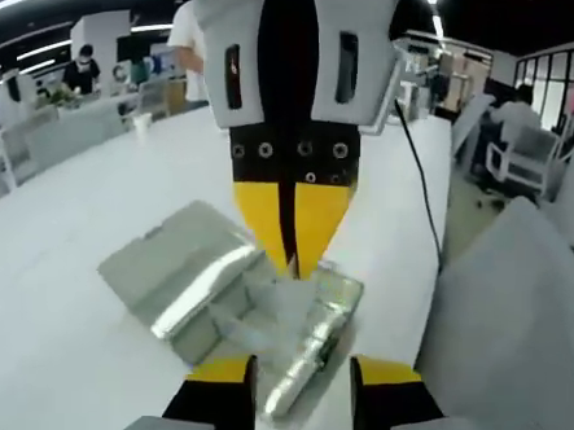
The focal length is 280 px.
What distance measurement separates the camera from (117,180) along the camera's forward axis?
600 millimetres

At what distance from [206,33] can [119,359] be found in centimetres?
29.9

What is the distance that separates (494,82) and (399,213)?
374.0 cm

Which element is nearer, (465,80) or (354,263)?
(354,263)

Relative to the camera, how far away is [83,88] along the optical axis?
8.488 ft

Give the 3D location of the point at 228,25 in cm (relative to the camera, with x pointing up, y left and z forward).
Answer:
(7.7, 2.4, 9.0)

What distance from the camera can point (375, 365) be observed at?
0.290 ft

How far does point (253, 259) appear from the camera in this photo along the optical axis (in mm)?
293

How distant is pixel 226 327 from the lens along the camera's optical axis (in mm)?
237

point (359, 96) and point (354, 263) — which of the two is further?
point (354, 263)

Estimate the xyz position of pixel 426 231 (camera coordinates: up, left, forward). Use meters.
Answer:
(-0.024, -0.240, 0.431)

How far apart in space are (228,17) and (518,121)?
2.61 meters

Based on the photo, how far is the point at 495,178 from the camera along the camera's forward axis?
2.06m

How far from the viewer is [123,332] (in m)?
0.25

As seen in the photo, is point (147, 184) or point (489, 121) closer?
point (147, 184)

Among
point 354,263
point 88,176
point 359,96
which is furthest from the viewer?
point 88,176

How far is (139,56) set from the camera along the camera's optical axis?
3.04 m

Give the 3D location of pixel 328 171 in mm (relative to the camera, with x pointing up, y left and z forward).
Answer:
(16, -15, 96)

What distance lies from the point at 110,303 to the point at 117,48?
13.370ft

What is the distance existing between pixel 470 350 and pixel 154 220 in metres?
0.49

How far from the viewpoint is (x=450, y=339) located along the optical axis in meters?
0.24

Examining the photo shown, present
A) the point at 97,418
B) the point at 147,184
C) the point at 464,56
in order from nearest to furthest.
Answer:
the point at 97,418, the point at 147,184, the point at 464,56
